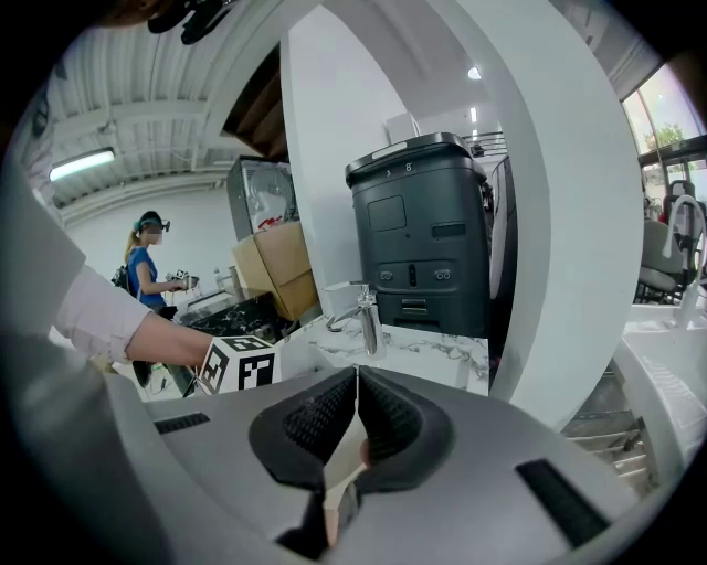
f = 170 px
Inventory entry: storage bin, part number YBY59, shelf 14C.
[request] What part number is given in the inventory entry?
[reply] The part number is YBY59.
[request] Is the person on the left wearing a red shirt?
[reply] No, it's blue.
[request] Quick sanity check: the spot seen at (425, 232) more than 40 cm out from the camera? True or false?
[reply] true
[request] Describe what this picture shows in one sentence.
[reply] A fisheye view over a gripper's black jaws shows a workshop-like room with a metal faucet on a marbled counter, a big dark grey bin-like container, a cardboard box and a person in a blue shirt standing at the left.
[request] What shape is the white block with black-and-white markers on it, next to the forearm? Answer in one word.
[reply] Cube
